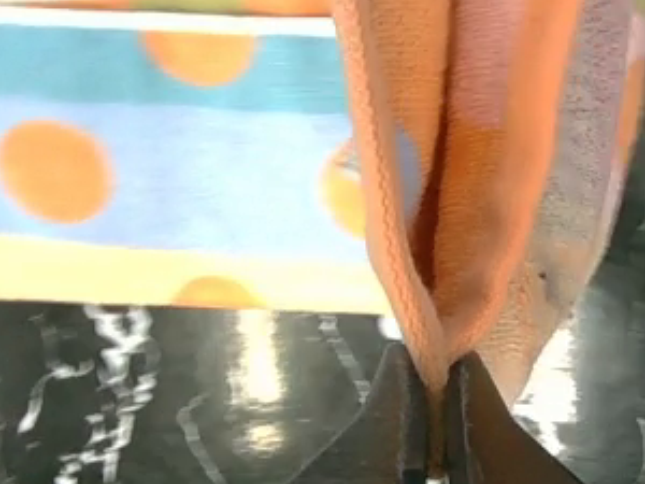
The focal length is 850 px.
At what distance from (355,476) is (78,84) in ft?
0.96

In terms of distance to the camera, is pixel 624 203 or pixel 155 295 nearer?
pixel 624 203

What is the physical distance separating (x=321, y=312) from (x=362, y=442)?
0.26 m

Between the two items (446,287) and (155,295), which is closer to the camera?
(446,287)

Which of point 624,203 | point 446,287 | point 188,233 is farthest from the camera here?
point 188,233

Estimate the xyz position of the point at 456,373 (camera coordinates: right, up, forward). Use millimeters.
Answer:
(21, -20, 128)

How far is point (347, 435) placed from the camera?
10.3 cm

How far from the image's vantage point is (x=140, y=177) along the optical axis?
355mm

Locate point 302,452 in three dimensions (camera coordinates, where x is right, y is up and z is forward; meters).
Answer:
(-0.008, -0.094, 0.380)

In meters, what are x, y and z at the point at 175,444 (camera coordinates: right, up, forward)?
(-0.066, -0.092, 0.394)

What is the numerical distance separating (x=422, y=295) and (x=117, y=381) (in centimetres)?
28.2

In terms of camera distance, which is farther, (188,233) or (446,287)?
(188,233)

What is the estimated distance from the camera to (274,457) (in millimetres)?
383

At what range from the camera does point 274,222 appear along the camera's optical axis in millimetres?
350

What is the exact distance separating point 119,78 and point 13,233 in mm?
83

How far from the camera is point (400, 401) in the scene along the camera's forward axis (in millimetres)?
115

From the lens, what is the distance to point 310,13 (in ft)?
1.07

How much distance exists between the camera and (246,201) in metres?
0.35

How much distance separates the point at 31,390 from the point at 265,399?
111 mm

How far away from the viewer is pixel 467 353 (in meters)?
0.14

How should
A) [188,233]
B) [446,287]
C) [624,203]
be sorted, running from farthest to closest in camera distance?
[188,233]
[624,203]
[446,287]

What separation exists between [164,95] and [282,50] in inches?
2.03

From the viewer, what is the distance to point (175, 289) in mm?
367
